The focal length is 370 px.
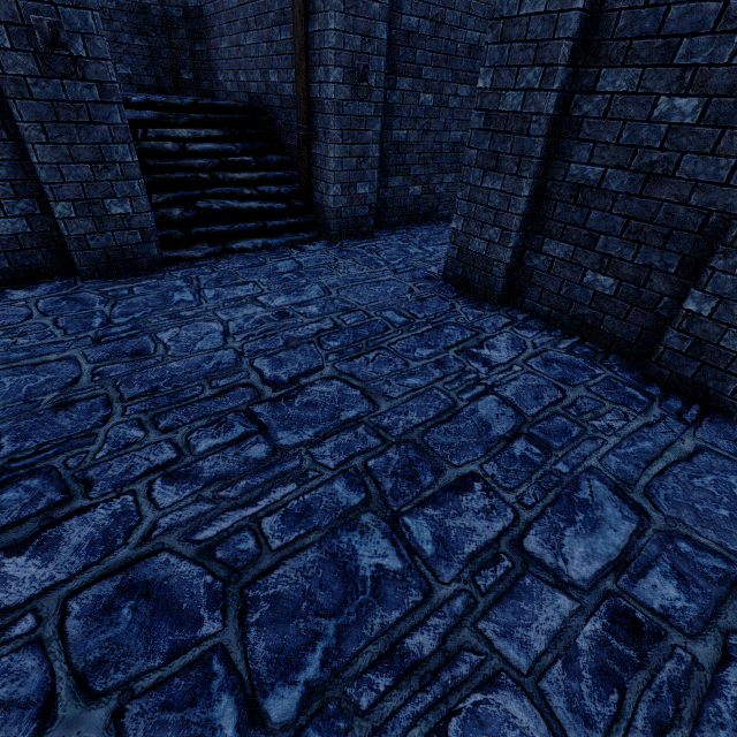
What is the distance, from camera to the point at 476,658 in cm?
171

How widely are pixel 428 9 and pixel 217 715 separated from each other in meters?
8.50

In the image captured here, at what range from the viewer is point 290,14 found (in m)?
5.81

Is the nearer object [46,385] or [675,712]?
[675,712]

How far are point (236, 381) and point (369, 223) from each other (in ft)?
15.5

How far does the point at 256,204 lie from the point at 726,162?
5871 millimetres

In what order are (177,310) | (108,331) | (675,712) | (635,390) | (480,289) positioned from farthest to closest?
(480,289)
(177,310)
(108,331)
(635,390)
(675,712)

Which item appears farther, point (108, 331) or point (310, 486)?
point (108, 331)

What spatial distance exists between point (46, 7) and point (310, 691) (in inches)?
229

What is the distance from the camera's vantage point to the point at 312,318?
4.24 meters

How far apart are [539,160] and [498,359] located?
215 cm

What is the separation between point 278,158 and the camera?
695cm

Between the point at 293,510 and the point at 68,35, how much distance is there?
5.01 m

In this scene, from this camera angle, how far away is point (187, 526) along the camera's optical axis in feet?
7.00

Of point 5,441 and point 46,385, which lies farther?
point 46,385

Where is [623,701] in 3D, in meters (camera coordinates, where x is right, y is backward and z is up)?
(1.11, -1.61, -1.46)

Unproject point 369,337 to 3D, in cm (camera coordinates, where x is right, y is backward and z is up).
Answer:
(1, -397, 33)

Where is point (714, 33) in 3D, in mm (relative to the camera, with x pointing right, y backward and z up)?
(2575, -2742, 2489)

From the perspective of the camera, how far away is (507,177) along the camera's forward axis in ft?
13.6

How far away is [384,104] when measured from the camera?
6.20 m

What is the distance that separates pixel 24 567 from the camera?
1.91m

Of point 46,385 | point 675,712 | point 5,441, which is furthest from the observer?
point 46,385

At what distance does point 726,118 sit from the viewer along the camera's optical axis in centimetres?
283
